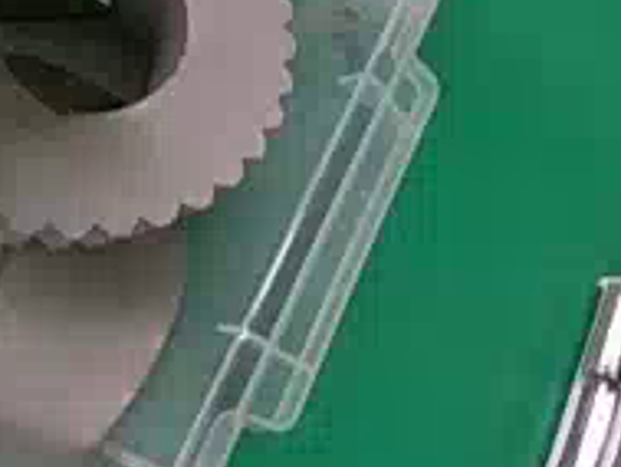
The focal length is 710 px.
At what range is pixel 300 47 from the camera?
30.0cm

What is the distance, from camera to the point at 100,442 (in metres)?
0.242

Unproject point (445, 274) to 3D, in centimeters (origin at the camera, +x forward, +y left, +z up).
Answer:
(43.2, -8.3, -2.5)

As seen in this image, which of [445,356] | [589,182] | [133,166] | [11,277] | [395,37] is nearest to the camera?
[133,166]

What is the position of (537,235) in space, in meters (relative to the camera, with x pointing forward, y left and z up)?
(0.476, -0.157, -0.001)

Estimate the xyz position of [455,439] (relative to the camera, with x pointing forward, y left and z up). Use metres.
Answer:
(0.427, -0.089, -0.128)

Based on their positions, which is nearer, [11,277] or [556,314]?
[11,277]

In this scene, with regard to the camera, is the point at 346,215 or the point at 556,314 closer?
the point at 346,215

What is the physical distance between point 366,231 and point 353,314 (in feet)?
0.558

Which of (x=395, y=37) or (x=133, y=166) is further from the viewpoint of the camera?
(x=395, y=37)

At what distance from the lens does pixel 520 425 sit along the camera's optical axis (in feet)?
1.495

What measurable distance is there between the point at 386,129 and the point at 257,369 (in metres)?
0.089

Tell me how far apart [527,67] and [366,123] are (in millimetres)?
291

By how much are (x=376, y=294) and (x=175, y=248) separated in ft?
0.605

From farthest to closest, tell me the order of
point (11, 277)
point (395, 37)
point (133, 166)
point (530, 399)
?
point (530, 399) > point (395, 37) > point (11, 277) > point (133, 166)

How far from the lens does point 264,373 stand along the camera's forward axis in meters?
0.213

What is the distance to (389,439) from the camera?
1.321 feet

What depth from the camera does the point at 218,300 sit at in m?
0.229

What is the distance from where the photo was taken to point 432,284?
0.427 meters

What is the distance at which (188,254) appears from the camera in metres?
0.265

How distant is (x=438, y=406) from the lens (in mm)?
423

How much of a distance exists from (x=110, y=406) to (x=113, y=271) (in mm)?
44

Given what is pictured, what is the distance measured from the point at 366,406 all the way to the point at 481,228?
13.9cm
